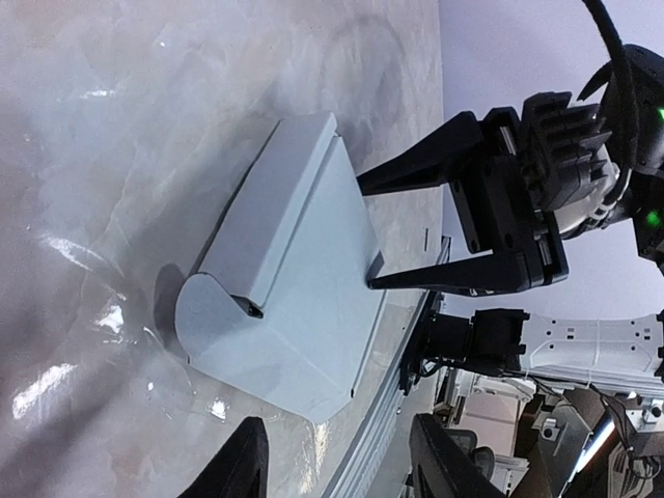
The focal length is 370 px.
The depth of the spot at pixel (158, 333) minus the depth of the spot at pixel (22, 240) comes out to 0.042 meters.
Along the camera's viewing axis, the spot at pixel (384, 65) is 0.248 meters out.
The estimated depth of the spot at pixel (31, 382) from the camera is 0.064 meters.
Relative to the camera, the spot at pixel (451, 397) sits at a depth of 1.296 meters.
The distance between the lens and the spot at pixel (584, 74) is 0.411 meters.
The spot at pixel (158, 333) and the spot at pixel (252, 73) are 0.098 meters apart.
